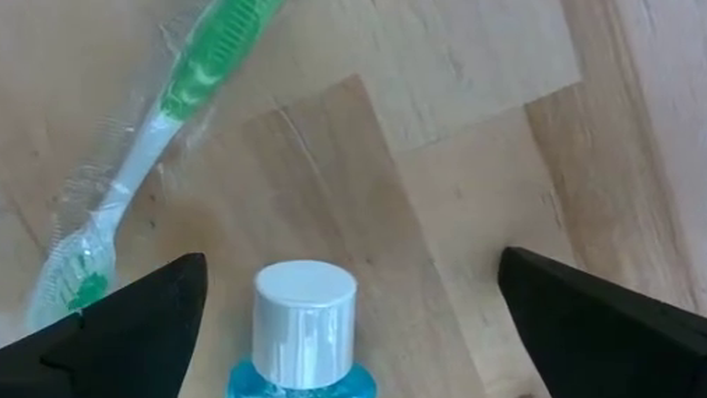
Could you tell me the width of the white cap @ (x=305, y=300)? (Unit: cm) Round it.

I'd say 2cm.

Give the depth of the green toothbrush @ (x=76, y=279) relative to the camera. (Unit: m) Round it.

0.11m from the camera.

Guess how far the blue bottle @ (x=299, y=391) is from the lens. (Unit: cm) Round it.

It's roughly 10cm from the lens.

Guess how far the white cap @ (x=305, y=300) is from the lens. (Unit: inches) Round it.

Estimated at 4in.

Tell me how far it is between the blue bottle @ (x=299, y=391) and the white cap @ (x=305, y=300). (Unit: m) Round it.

About 0.02m apart.

